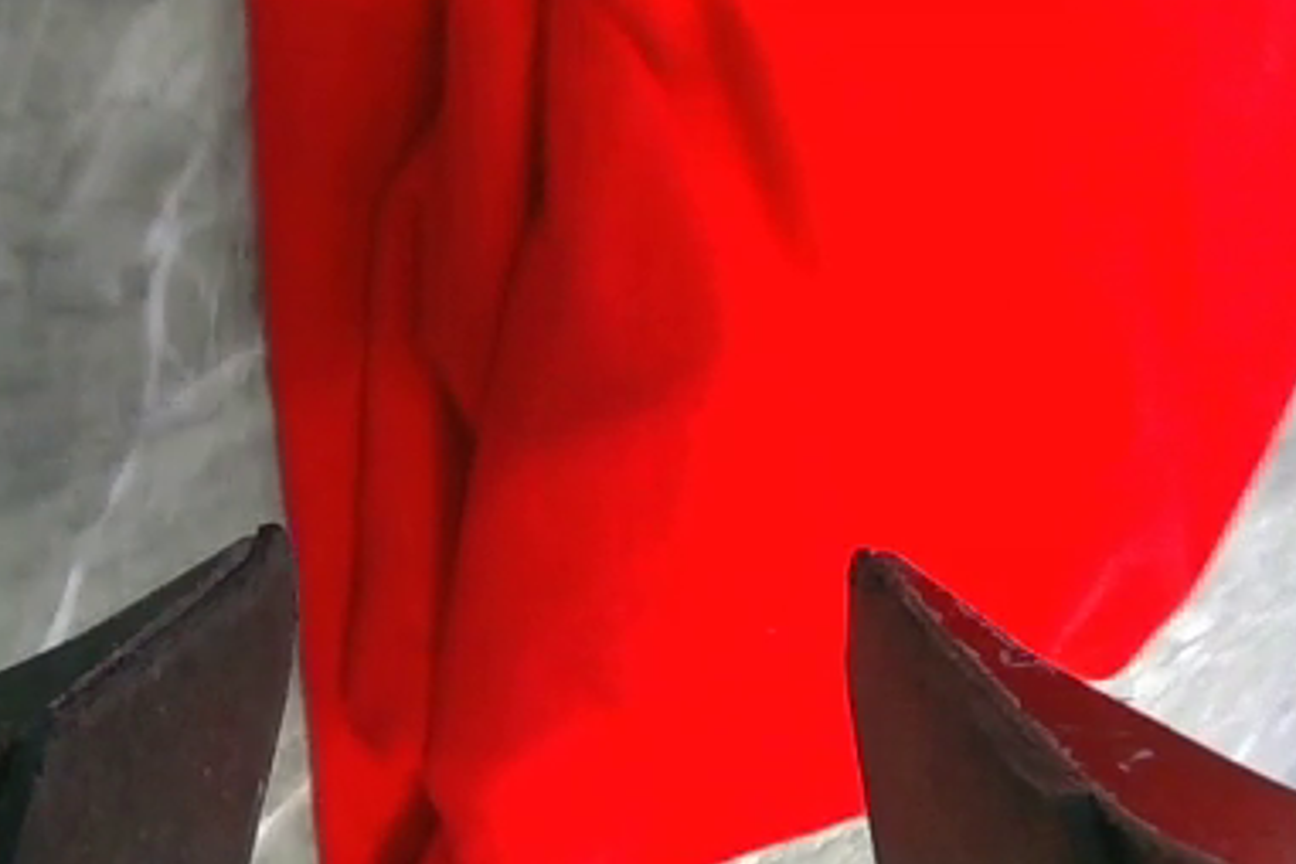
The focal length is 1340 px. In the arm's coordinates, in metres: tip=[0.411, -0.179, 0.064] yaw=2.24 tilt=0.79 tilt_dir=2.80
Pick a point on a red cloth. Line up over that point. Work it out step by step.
Red cloth: pixel (841, 32)
Going straight down, the gripper lands at: (382, 438)
Offset right in the image: about 0.055 m
Offset up in the image: about 0.050 m
Image right, in the arm's axes = (cos(yaw), sin(yaw)) = (cos(2.24), sin(2.24)) = (-0.620, 0.784)
Image up, in the arm's axes = (-sin(yaw), cos(yaw)) = (-0.784, -0.620)
Move = offset right * image right + offset up * image up = 0.055 * (-0.620, 0.784) + 0.050 * (-0.784, -0.620) = (-0.073, 0.012) m
New position = tip + move = (0.411, -0.179) + (-0.073, 0.012) = (0.338, -0.167) m
Length of the move = sqrt((-0.073)^2 + 0.012^2) = 0.074 m
Lined up already (within 0.02 m)? 0.074 >= 0.02, so no
